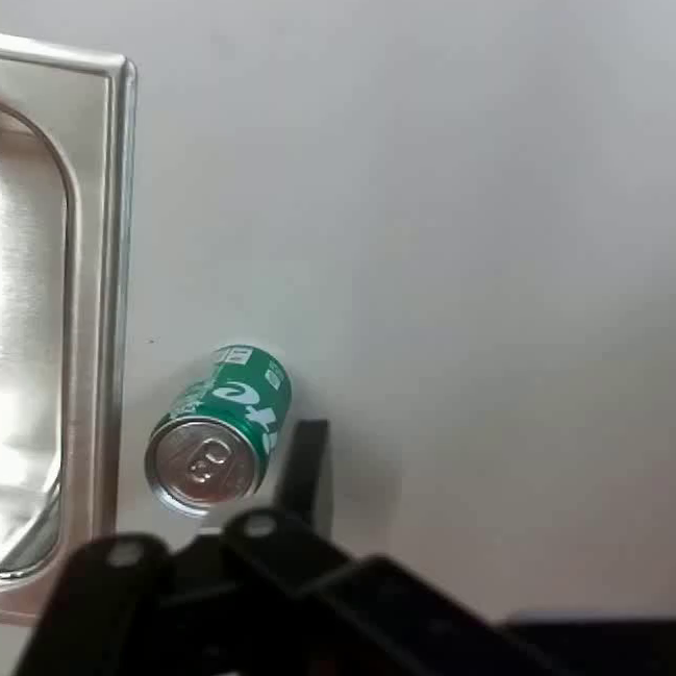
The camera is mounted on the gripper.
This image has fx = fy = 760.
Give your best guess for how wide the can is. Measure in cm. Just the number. 5
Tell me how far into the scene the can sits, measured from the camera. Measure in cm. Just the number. 35
